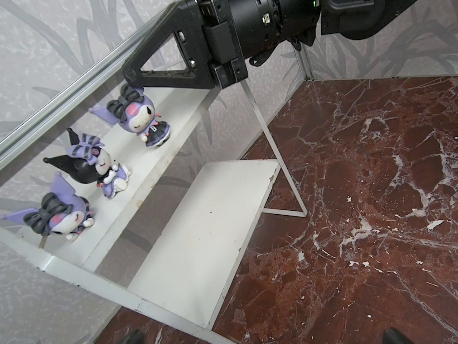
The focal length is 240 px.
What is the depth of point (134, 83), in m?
0.227
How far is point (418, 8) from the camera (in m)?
0.611
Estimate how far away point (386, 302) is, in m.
0.386
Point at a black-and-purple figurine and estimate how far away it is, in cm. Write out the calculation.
Location: (87, 163)
Edges: (79, 182), (102, 143)
Span in pixels = √((102 - 79)² + (182 - 143)²) = 45 px
Real span ≈ 3.9 cm
Distance = focal length × real span / span in pixels = 240 × 3.9 / 45 = 20.8 cm
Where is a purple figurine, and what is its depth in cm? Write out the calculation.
Location: (130, 110)
Edges: (125, 129), (145, 95)
Span in pixels = √((145 - 125)² + (129 - 95)²) = 39 px
Real span ≈ 3.6 cm
Distance = focal length × real span / span in pixels = 240 × 3.6 / 39 = 22.2 cm
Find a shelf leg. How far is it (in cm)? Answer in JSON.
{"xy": [256, 108], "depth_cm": 36.3}
